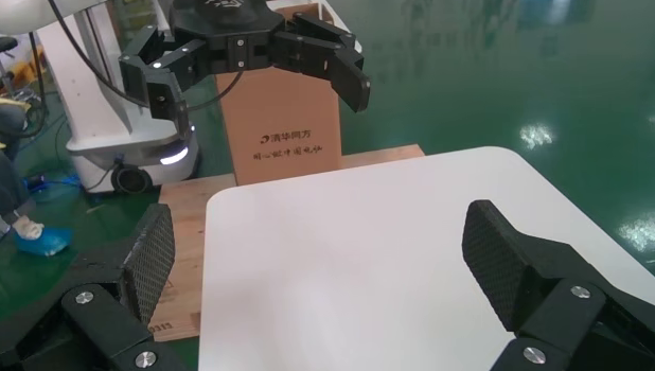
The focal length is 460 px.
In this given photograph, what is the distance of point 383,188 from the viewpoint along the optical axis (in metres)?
0.807

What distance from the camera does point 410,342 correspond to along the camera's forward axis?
0.546m

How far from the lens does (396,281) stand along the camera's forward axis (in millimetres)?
628

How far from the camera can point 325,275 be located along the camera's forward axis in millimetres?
635

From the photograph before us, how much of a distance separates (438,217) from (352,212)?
13.4cm

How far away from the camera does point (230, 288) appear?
2.000 ft

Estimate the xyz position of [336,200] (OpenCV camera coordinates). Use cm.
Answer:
(1.4, 2.6, 77.5)

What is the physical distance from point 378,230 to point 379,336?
19.6 centimetres

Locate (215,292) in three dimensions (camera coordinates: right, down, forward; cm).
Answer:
(-14.9, 14.2, 60.4)

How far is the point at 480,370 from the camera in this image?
514mm

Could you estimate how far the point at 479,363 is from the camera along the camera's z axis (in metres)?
0.525

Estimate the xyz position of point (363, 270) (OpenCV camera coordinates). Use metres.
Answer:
(0.048, 0.118, 0.642)

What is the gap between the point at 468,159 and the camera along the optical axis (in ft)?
2.884

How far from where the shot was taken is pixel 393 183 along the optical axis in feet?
2.690
